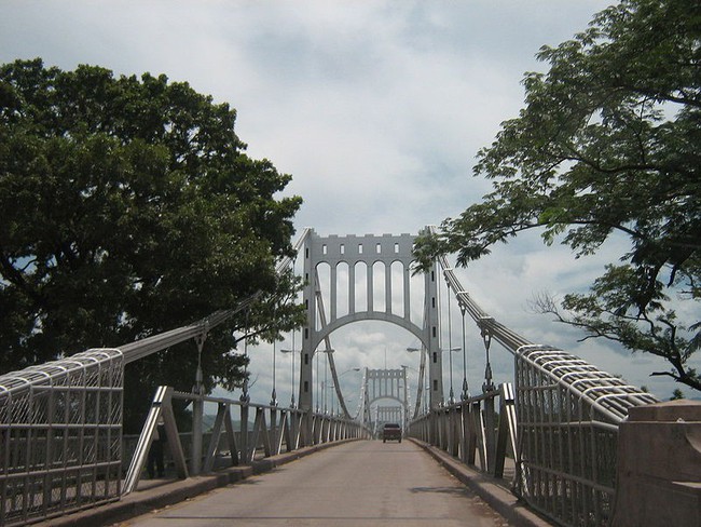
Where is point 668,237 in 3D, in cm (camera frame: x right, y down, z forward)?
(458, -38, 1076)

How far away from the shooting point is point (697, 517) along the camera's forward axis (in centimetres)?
375

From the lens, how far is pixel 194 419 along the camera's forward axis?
1227 centimetres

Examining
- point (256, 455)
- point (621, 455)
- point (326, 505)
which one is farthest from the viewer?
point (256, 455)

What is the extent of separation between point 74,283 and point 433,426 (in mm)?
18314

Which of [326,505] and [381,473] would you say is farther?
[381,473]

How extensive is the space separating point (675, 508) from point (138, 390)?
46.8ft

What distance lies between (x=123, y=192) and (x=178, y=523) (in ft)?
27.8

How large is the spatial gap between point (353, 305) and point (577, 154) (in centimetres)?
4546

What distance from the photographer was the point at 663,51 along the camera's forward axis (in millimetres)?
9086

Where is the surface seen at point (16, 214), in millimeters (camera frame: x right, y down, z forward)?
(-6083, -894, 13586)

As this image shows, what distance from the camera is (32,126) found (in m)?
15.6

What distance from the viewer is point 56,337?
588 inches

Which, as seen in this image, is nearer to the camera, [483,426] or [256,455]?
[483,426]

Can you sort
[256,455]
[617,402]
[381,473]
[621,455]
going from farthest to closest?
[256,455] → [381,473] → [617,402] → [621,455]

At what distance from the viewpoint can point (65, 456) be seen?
732 cm

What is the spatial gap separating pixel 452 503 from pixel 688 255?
5.02 meters

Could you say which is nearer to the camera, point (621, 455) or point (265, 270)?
point (621, 455)

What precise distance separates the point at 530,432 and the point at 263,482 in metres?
7.07

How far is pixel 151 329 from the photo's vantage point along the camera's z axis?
1642 centimetres

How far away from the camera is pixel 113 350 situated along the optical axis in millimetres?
8680

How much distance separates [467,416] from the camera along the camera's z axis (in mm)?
15539

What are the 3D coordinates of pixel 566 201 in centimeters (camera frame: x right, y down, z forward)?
(311, -89, 1071)
